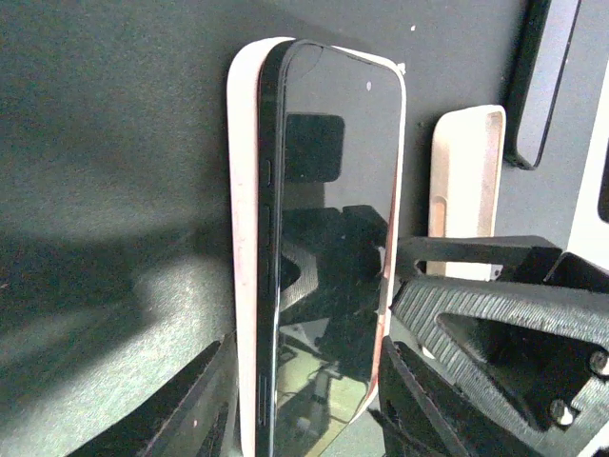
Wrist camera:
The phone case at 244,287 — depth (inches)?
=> about 4.4 in
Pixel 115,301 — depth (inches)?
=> about 3.7 in
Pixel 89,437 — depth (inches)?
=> about 3.8 in
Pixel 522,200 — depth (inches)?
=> about 12.9 in
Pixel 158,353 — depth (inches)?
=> about 4.1 in
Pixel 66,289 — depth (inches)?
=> about 3.4 in
